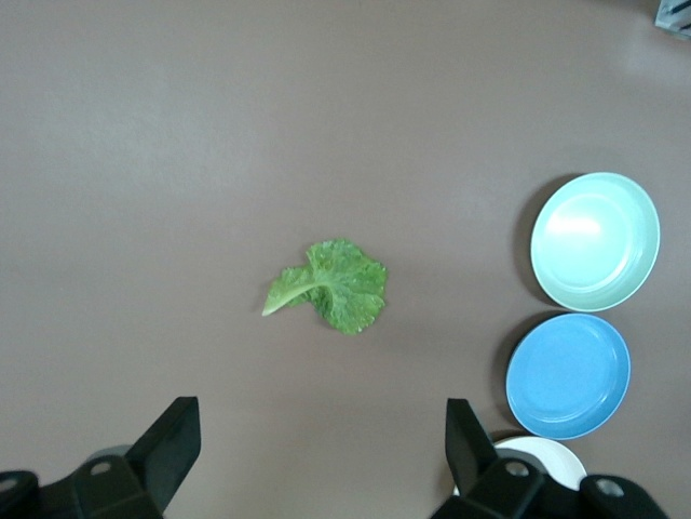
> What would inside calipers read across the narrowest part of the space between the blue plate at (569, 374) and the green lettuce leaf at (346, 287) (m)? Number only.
0.212
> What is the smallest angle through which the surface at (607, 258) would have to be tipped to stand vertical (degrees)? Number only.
89
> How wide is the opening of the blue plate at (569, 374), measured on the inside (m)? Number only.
0.184
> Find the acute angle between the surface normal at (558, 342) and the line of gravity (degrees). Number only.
2
